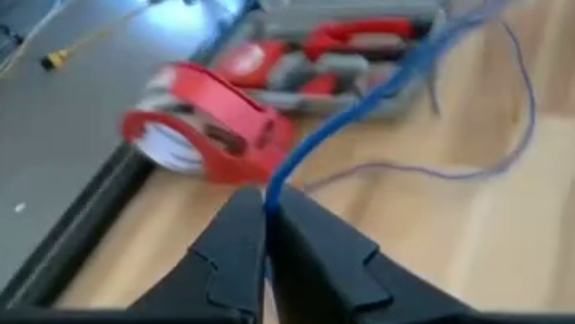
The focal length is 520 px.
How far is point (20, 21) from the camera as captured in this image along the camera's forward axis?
3336 mm

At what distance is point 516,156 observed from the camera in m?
0.363

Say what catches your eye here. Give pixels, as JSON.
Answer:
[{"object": "cord", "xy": [274, 191]}]

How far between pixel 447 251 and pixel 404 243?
0.084 ft

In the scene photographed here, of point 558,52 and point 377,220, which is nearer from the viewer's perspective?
point 377,220

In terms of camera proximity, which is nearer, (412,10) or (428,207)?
(428,207)

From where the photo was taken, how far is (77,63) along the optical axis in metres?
2.605

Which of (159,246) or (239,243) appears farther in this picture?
(159,246)

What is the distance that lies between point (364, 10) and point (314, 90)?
11.0cm

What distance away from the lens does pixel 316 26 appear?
0.504 m

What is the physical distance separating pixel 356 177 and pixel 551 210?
0.122m

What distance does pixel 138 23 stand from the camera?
8.845 feet

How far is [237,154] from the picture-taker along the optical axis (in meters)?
0.402

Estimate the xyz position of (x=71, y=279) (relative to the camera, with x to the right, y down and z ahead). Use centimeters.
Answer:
(-17.7, 9.7, 41.0)

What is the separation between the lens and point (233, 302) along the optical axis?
60 mm

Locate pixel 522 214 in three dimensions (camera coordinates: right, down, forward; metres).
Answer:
(0.138, 0.030, 0.336)

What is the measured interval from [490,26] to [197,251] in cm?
43.9

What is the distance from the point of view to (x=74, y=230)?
1.389 feet
